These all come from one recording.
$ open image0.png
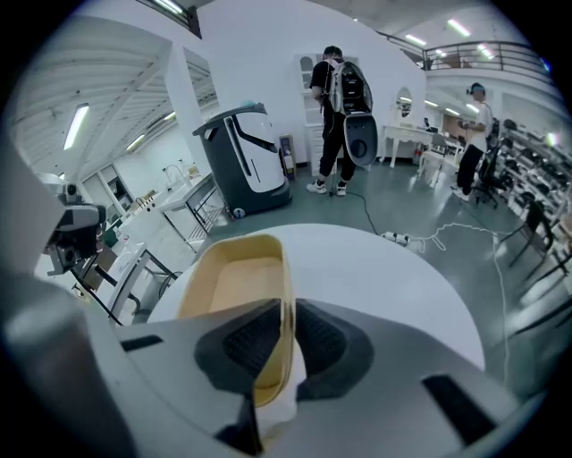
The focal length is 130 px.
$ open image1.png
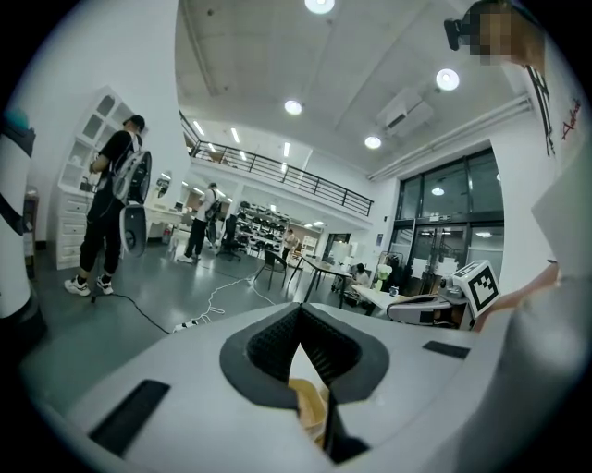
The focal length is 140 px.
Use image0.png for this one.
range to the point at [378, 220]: 1.13 m
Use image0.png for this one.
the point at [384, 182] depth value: 1.60 m
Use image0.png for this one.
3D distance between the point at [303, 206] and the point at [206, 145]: 1.15 m
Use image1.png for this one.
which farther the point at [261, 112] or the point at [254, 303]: the point at [261, 112]
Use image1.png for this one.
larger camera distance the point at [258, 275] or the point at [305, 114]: the point at [305, 114]
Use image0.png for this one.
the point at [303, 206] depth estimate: 1.48 m
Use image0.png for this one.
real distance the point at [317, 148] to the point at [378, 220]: 1.29 m
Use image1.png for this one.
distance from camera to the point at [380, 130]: 3.88 m
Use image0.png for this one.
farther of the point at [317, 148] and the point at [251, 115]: the point at [317, 148]
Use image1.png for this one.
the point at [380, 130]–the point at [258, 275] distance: 5.99 m
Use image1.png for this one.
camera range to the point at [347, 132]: 4.55 m
